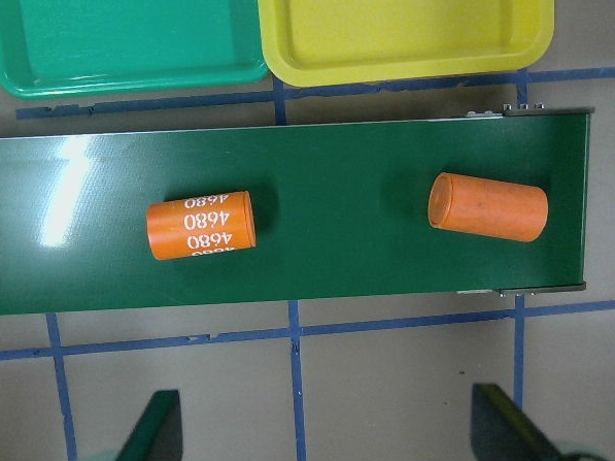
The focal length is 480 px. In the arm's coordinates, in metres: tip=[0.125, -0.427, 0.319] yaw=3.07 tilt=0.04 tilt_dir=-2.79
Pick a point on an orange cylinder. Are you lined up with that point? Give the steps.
Orange cylinder: pixel (469, 204)
Going straight down, the gripper lands at: (292, 263)
Error right in the picture ≈ 0.141 m
Error up in the picture ≈ 0.049 m
Picture right, in the arm's axes = (cos(yaw), sin(yaw)) = (cos(3.07), sin(3.07)) = (-0.997, 0.072)
Picture up, in the arm's axes = (-sin(yaw), cos(yaw)) = (-0.072, -0.997)
Move = error right * picture right + error up * picture up = 0.141 * (-0.997, 0.072) + 0.049 * (-0.072, -0.997) = (-0.144, -0.039) m
Target = tip + move = (0.125, -0.427) + (-0.144, -0.039) = (-0.019, -0.466) m
Distance to move = sqrt((-0.144)^2 + (-0.039)^2) = 0.149 m
Lined up (within 0.02 m)? 0.149 >= 0.02, so no
